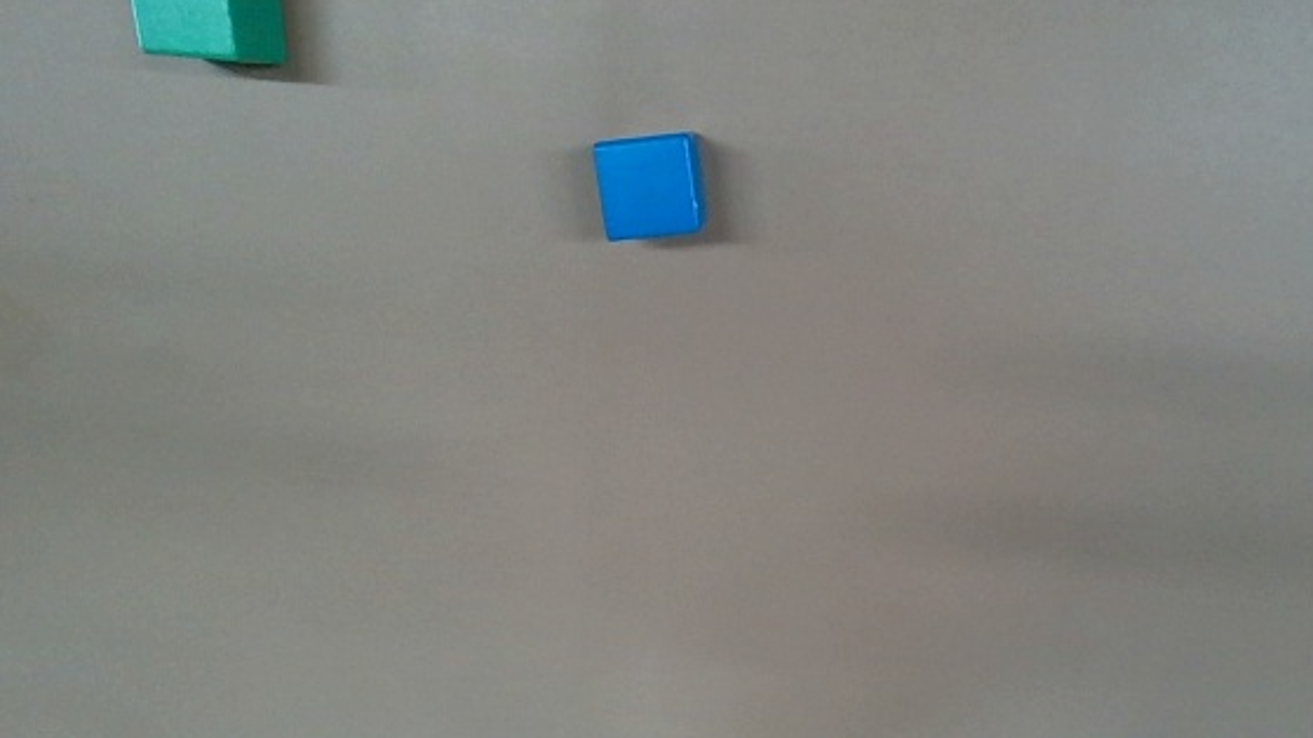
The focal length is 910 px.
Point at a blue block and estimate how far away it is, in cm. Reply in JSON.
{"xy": [651, 184], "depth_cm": 46.9}
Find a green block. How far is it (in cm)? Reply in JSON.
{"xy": [203, 1], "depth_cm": 44.0}
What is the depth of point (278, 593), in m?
0.622
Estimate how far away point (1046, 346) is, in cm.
54.2
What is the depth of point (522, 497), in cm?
58.9
